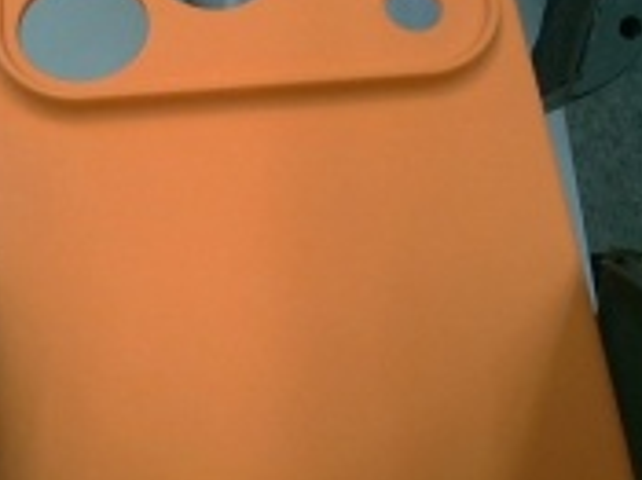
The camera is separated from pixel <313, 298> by 87 millimeters.
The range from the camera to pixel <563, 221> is 96 millimeters.
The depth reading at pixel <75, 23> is 224 millimeters.
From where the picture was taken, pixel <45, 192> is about 86 millimeters away.
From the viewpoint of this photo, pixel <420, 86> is 98 millimeters away.
